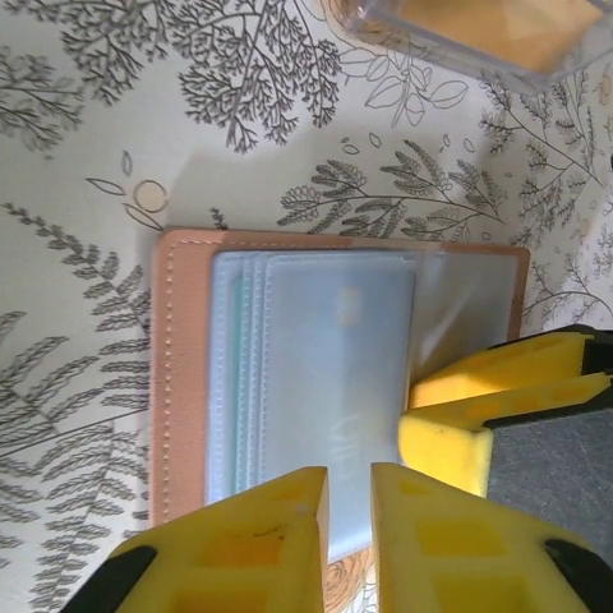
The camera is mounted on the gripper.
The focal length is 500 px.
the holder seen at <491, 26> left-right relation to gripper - Right
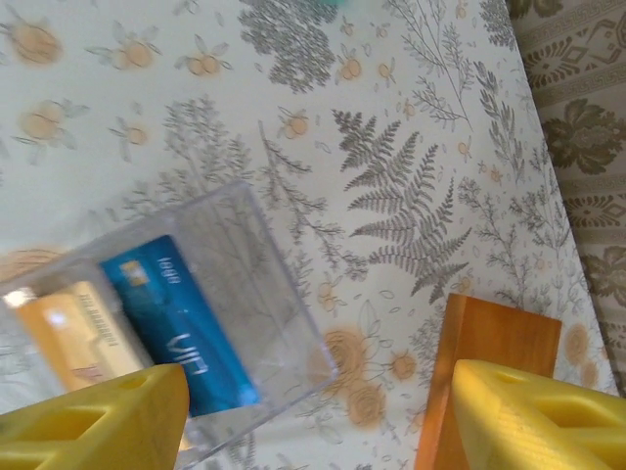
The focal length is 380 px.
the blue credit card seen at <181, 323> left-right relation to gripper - Left
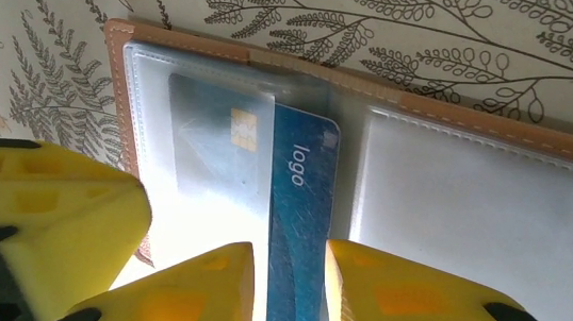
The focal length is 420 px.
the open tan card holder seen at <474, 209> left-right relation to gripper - Right
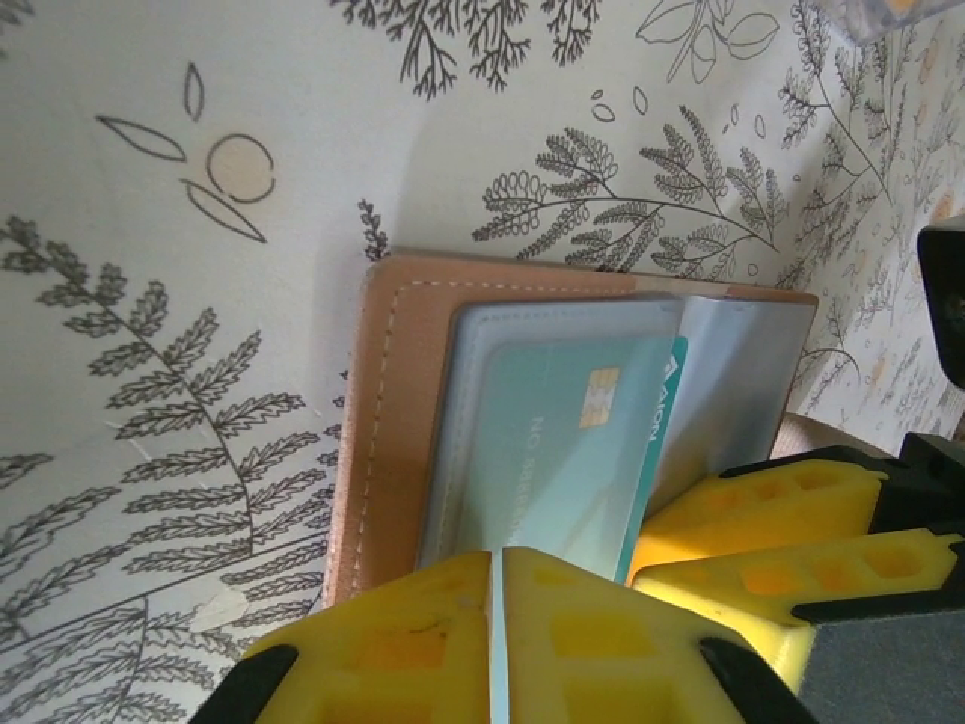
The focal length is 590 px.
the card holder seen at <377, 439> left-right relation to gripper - Left
